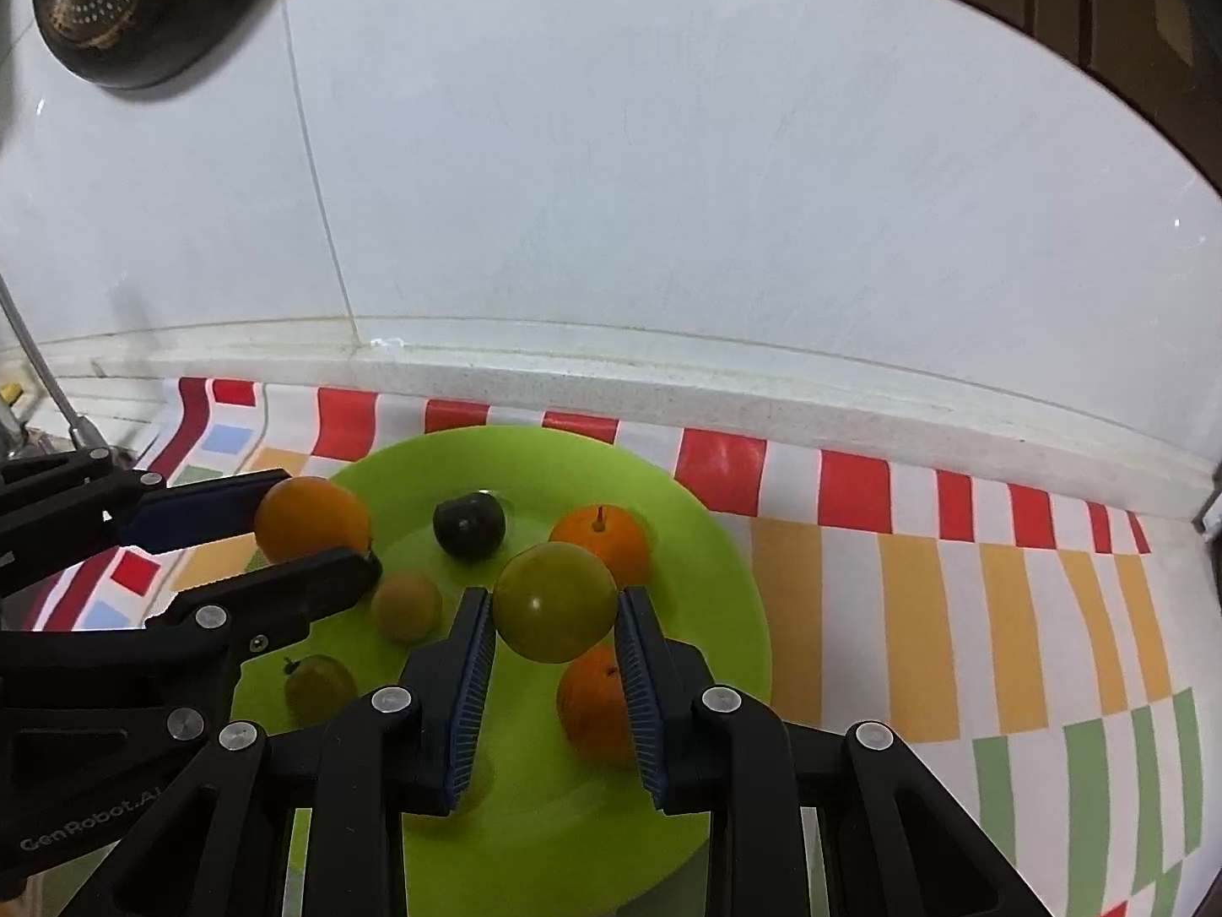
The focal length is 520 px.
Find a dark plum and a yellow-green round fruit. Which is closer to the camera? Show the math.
Dark plum: pixel (468, 524), depth ≈ 20.9 cm
Yellow-green round fruit: pixel (555, 611), depth ≈ 11.1 cm
Depths: 11.1 < 20.9
Answer: yellow-green round fruit
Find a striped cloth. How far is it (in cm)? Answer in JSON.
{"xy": [968, 560], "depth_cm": 20.5}
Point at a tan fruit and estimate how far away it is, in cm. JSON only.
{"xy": [408, 607], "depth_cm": 18.9}
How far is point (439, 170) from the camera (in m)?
0.20
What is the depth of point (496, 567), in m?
0.22
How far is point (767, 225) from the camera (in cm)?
19.0
